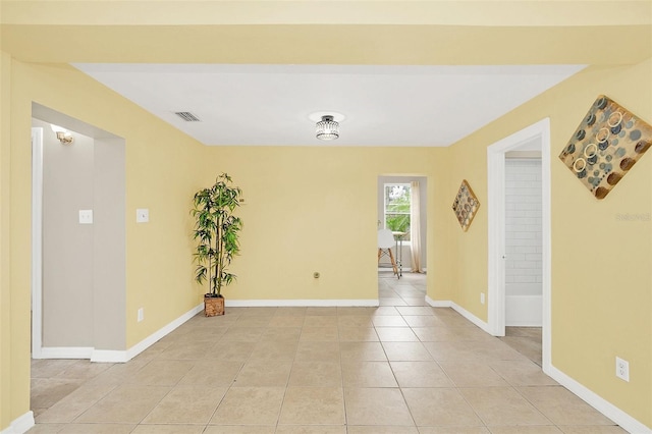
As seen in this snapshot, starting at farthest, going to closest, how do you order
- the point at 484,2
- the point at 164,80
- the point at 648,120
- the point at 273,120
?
the point at 273,120
the point at 164,80
the point at 648,120
the point at 484,2

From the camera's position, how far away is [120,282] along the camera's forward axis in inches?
116

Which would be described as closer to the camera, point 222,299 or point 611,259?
point 611,259

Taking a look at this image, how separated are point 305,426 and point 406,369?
114 centimetres

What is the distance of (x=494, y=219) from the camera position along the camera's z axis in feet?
11.9

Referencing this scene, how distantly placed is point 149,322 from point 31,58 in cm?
249

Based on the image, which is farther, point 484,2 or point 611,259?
point 611,259

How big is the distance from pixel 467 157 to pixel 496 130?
77 cm

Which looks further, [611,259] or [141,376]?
[141,376]

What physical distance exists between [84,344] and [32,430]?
46.1 inches

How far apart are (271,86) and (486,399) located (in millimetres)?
2891

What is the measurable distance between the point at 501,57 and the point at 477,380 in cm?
236

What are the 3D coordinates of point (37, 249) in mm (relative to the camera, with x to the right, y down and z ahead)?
(-2685, 298, 3006)

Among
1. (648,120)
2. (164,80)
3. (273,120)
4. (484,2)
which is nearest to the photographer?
(484,2)

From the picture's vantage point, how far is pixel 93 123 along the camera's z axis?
8.49ft

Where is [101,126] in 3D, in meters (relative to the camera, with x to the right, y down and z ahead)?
(-1.86, -0.75, 2.68)

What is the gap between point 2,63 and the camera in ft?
5.94

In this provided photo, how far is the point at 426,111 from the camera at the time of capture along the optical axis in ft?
10.7

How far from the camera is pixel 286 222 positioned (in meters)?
4.89

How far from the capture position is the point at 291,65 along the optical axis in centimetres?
227

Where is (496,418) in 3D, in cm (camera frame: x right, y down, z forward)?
(111, 131, 211)

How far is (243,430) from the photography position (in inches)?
78.3

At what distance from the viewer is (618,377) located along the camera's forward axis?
6.73ft
